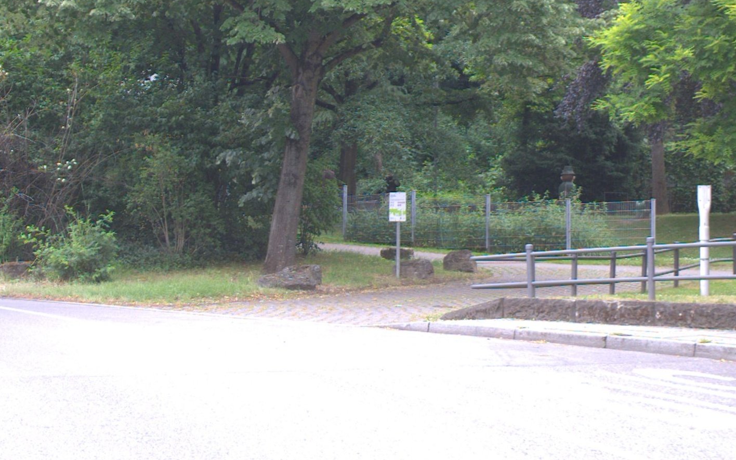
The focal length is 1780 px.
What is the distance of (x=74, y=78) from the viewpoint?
3412 cm

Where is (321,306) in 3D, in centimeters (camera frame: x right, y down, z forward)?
(-64, 106, 2465)

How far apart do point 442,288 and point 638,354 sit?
1211cm

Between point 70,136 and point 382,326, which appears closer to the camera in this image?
point 382,326

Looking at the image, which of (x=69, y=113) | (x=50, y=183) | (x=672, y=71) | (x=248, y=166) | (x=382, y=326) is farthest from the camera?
(x=50, y=183)

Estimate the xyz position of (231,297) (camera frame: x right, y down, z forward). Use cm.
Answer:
(-197, 96, 2561)

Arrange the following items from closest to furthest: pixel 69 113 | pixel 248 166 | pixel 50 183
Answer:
pixel 248 166 → pixel 69 113 → pixel 50 183

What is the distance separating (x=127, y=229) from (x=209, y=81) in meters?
3.77

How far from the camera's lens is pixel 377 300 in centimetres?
2605

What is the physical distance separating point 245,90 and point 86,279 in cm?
1013

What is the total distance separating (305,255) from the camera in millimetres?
31342

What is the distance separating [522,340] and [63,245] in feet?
38.7

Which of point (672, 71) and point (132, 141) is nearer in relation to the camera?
point (672, 71)

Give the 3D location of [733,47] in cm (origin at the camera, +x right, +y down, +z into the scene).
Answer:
(489, -243, 2390)

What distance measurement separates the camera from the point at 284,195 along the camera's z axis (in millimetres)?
31525

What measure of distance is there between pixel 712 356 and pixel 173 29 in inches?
838

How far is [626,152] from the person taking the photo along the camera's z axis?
6176 centimetres

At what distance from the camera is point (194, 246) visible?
108ft

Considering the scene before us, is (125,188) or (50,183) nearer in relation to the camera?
(125,188)

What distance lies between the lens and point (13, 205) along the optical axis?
35.7m

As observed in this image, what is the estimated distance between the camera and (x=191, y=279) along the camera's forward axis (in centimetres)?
2851

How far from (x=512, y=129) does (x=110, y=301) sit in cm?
3834

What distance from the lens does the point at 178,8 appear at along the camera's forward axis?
104 ft
